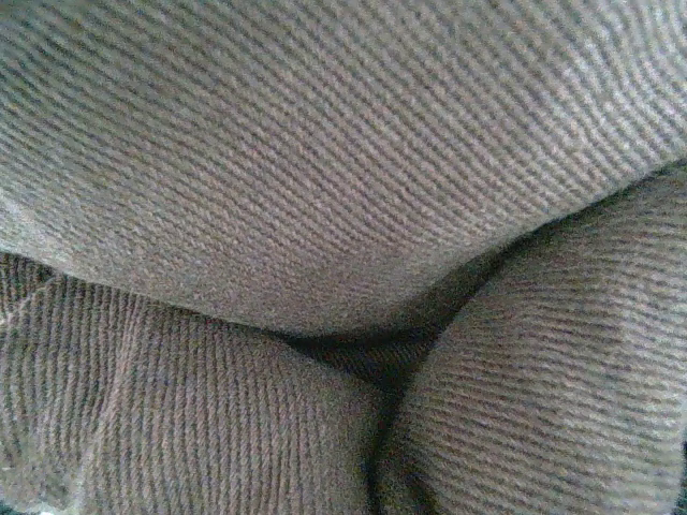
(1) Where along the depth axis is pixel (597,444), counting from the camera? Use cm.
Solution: 5.4 cm
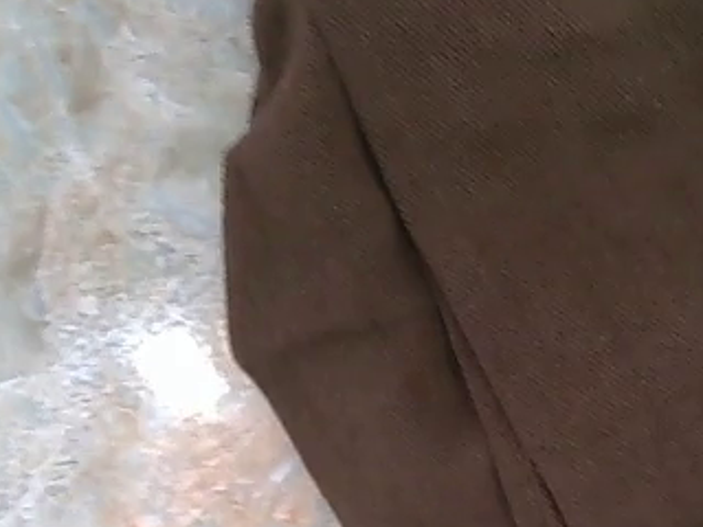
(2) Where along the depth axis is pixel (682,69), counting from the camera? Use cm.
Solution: 18.3 cm
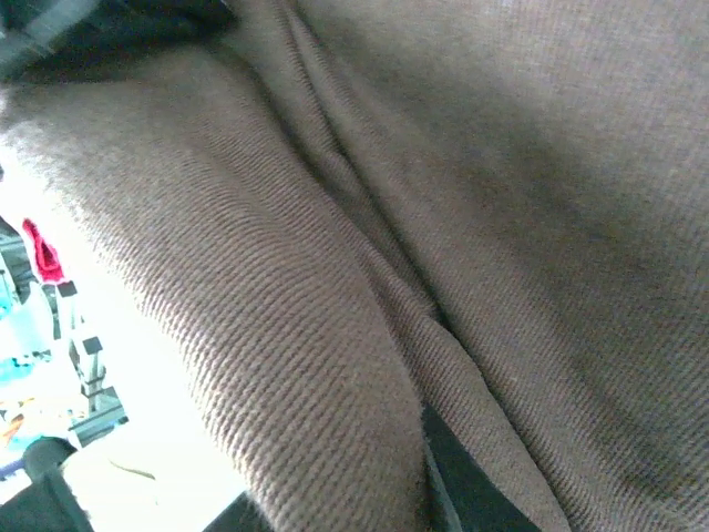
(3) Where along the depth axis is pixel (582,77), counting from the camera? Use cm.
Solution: 10.1 cm
